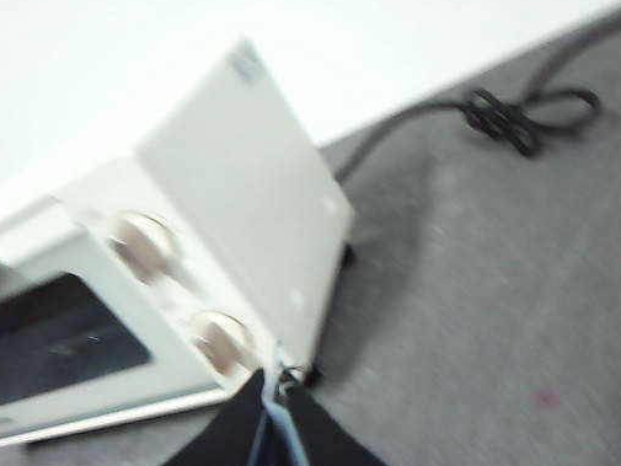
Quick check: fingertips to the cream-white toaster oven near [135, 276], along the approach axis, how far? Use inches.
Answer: 6.7
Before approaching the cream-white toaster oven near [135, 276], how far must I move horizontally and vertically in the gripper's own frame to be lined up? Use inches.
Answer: 3.0 to the left, 1.5 down
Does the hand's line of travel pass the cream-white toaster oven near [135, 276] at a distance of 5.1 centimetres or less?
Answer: no
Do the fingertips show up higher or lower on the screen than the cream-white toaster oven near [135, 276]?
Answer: lower
